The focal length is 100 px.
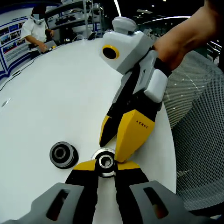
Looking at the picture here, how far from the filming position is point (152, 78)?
0.085 meters

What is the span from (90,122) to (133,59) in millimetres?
132

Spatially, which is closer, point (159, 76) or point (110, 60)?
point (159, 76)

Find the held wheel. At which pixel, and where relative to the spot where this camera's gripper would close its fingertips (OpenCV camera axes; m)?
(106,162), offset (-0.001, 0.008, 0.011)

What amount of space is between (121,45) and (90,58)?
0.389 metres

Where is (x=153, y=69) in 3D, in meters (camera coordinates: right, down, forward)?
(0.042, -0.042, 0.087)

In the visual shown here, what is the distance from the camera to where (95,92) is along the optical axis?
0.807ft

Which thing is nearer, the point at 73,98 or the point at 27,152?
the point at 27,152

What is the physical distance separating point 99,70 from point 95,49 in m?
0.374

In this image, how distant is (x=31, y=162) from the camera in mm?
119

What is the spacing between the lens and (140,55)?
11.2cm

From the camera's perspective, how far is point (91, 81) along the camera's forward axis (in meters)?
0.282

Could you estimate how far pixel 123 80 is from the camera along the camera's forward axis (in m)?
0.172

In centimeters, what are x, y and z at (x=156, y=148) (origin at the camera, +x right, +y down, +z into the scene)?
(7.6, 6.1, 14.8)

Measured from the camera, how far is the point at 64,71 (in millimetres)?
352

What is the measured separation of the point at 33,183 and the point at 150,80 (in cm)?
22.6

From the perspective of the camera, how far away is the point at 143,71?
10.2 cm

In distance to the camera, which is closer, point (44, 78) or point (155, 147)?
point (155, 147)
